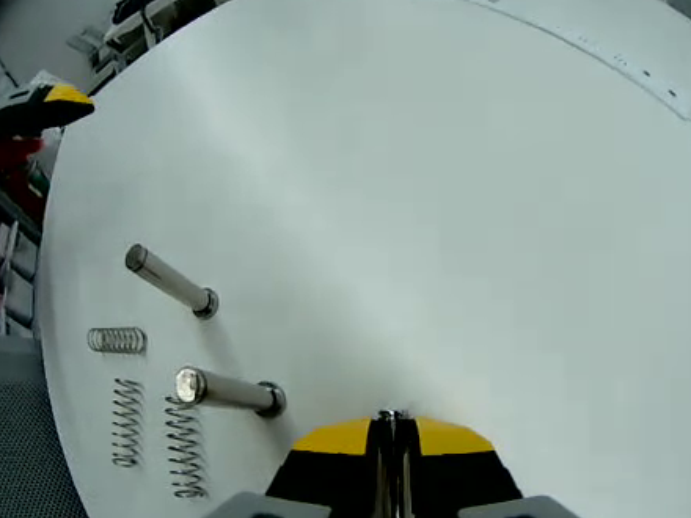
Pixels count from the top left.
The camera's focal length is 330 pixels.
Can you tell how far point (493, 355) is from the camera?
=> 124 mm.
need distance the short grey metal pin located at (388, 493) to point (610, 452)
=> 98 mm.
Estimate the distance from the camera to the short grey metal pin located at (388, 493).
=> 94 mm.
Estimate how far point (454, 267) lies from point (270, 83) in the physical scene.
=> 227 mm.
distance from camera to point (270, 83)?
=> 258 mm.
What's the distance from my viewpoint to point (294, 272)?
=> 165 mm.
